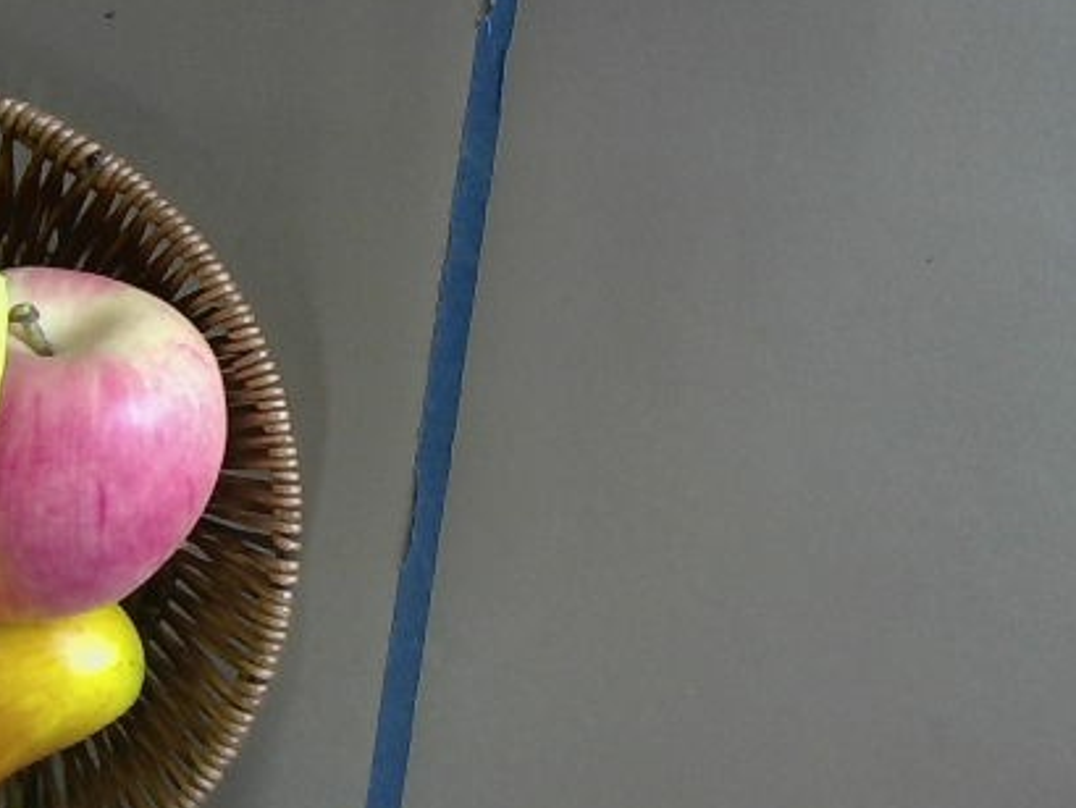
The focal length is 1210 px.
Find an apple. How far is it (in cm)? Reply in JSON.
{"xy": [82, 486], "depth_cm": 26.1}
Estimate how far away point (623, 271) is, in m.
0.35
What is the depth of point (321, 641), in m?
0.35
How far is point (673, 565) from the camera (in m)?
0.35
